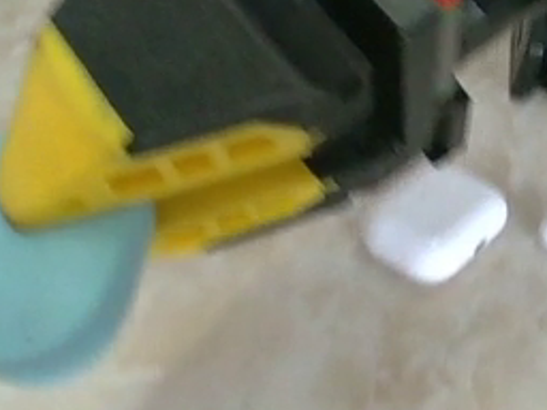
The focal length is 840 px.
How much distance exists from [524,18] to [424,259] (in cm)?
15.6

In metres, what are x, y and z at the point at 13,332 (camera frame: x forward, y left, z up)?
(0.171, 0.052, -0.025)

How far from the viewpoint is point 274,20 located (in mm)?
161

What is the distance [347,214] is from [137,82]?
0.727 feet

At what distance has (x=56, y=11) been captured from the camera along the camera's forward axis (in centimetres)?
16.5

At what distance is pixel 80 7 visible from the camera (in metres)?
0.16

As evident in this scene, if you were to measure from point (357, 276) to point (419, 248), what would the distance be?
2.8 centimetres

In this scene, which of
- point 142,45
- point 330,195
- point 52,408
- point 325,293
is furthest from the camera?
point 325,293

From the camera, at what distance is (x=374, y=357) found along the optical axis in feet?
1.02

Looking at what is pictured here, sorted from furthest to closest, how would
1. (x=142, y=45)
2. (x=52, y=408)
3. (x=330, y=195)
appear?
(x=52, y=408) → (x=330, y=195) → (x=142, y=45)

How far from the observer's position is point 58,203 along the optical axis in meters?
0.17

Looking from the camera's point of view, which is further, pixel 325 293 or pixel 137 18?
pixel 325 293

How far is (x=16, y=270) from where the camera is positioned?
0.17m

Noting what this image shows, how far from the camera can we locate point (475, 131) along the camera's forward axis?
41.3 cm

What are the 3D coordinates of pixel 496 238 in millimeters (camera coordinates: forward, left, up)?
(355, -94, -13)

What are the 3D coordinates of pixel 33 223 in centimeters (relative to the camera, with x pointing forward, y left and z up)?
(17.2, 4.9, -0.3)

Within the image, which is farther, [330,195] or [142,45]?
[330,195]

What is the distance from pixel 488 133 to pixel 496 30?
0.24 m

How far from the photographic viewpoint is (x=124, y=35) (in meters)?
0.16

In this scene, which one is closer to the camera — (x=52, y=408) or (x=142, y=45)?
(x=142, y=45)

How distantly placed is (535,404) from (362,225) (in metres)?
0.10

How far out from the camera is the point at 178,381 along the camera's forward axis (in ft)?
1.01

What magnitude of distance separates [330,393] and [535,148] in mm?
174
